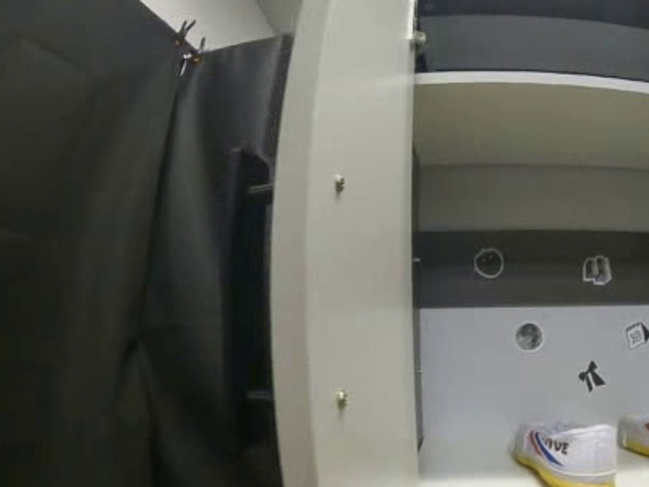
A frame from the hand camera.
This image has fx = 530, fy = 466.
Compute the depth of the point at (127, 384) in camera coordinates.
Roughly 133.9 centimetres.
Compute the depth of the point at (80, 461) in camera coordinates.
Roughly 113.3 centimetres.
Compute the depth of the point at (578, 314) in camera coordinates.
Roughly 69.0 centimetres.
